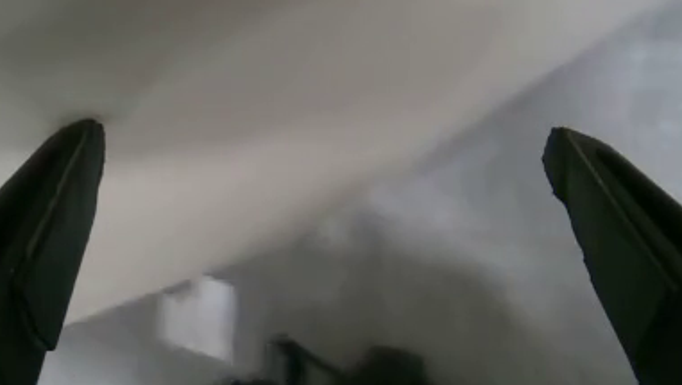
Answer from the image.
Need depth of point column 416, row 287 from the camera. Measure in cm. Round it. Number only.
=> 65
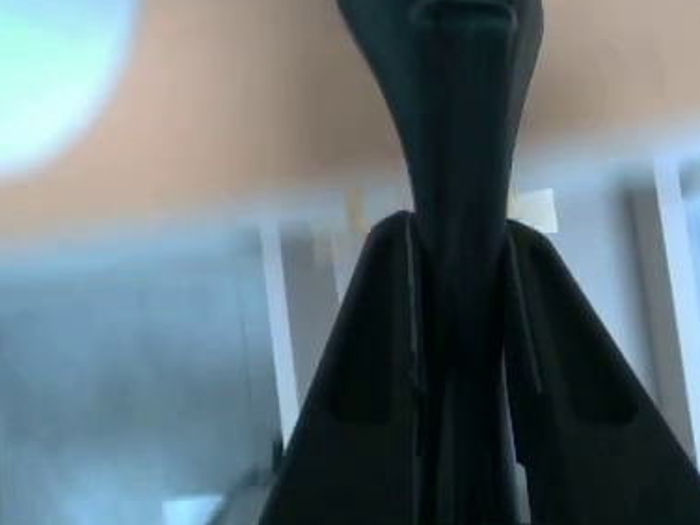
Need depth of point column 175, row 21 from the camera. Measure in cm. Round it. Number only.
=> 27
